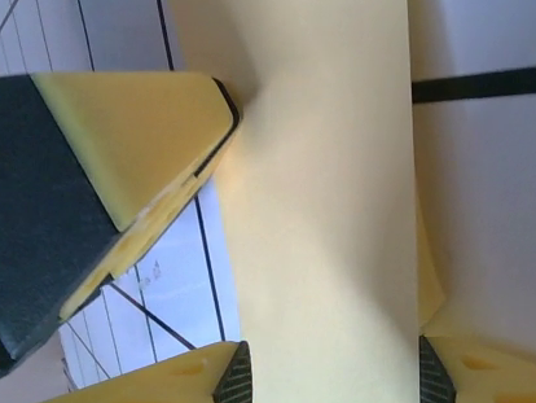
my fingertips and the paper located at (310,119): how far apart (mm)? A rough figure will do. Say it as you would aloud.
fifty-four millimetres
